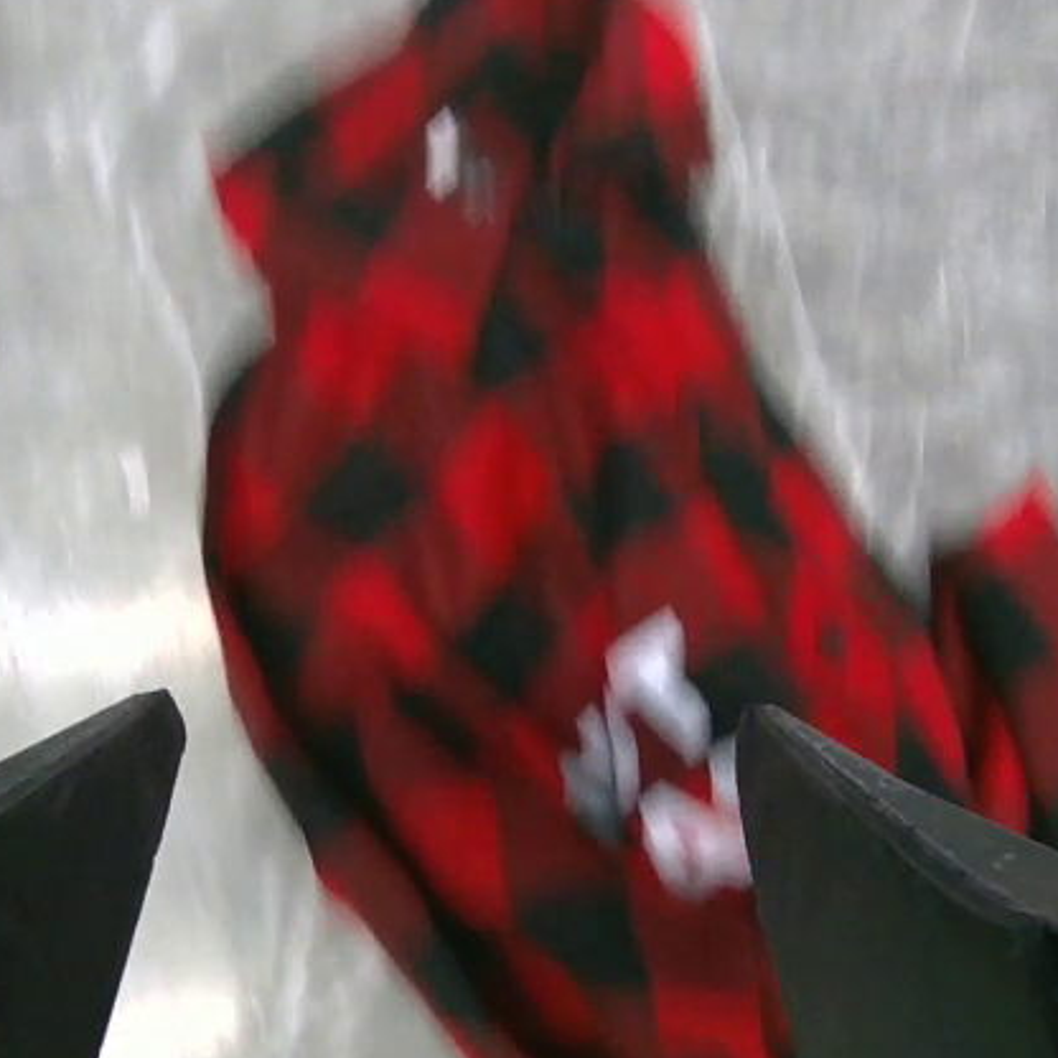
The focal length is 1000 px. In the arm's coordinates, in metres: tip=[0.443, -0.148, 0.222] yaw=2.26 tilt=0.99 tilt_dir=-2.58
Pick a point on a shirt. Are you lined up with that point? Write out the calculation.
Shirt: at (522, 570)
Where the gripper would land if lowered straight down: (366, 707)
Offset right in the picture: about 0.052 m
Offset up in the picture: about 0.047 m
Picture right, in the arm's axes = (cos(yaw), sin(yaw)) = (cos(2.26), sin(2.26)) = (-0.636, 0.772)
Picture up, in the arm's axes = (-sin(yaw), cos(yaw)) = (-0.772, -0.636)
Move = offset right * picture right + offset up * picture up = 0.052 * (-0.636, 0.772) + 0.047 * (-0.772, -0.636) = (-0.069, 0.010) m
Goal = tip + move = (0.443, -0.148) + (-0.069, 0.010) = (0.374, -0.138) m
Length of the move = sqrt((-0.069)^2 + 0.010^2) = 0.070 m
Lined up (within 0.02 m)? 0.070 >= 0.02, so no
